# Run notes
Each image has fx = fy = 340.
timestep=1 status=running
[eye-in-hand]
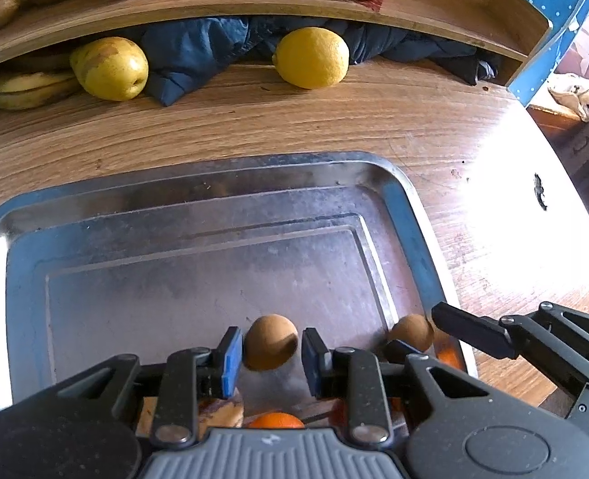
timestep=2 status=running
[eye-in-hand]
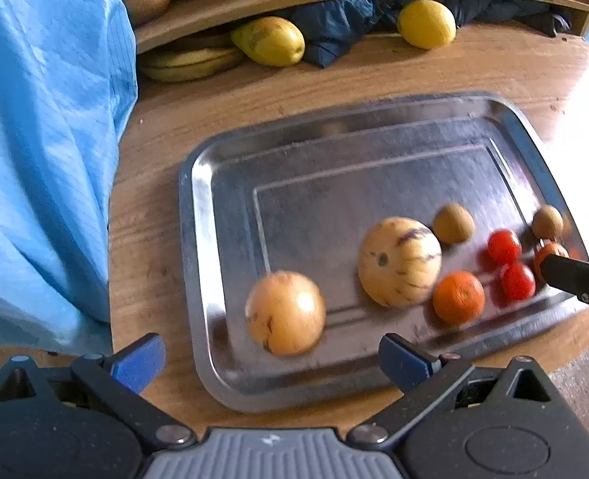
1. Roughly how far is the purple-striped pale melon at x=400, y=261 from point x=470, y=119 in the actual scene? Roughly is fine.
17 centimetres
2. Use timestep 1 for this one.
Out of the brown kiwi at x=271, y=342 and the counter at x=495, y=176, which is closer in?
The brown kiwi
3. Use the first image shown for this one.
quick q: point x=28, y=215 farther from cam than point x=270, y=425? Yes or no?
Yes
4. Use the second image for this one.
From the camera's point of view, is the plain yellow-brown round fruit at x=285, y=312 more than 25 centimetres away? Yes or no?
No
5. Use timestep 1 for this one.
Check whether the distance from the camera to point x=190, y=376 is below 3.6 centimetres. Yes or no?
No
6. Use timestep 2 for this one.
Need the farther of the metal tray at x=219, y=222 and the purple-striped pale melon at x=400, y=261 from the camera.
The metal tray
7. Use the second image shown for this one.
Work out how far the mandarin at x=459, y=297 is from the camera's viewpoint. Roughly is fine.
18 centimetres
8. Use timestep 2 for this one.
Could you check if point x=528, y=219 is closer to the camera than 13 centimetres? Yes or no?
No
